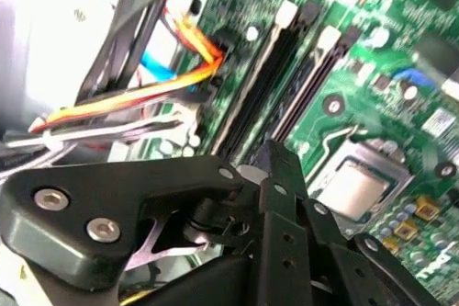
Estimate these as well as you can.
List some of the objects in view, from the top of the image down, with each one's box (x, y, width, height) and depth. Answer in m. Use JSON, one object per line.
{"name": "black RAM module", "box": [211, 1, 109, 159], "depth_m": 0.169}
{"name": "orange and yellow cable", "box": [32, 14, 191, 118], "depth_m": 0.157}

